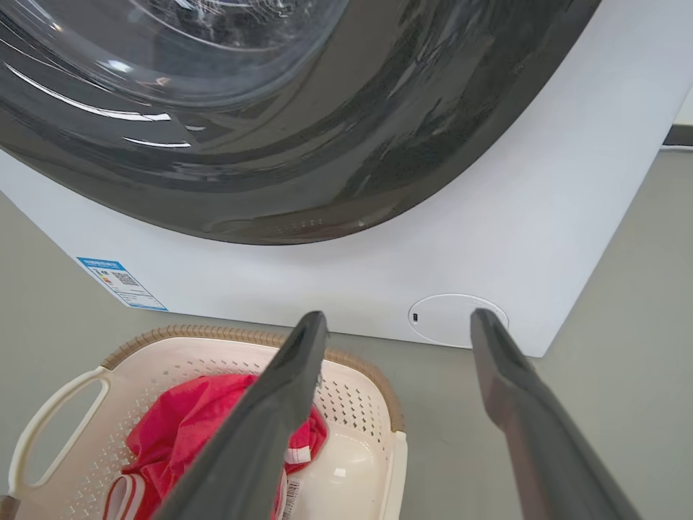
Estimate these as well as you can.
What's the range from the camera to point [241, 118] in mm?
280 mm

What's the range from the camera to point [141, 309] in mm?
632 mm

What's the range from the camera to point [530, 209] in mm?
280 mm

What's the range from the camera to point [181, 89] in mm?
298 mm

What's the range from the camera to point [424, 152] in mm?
230 mm

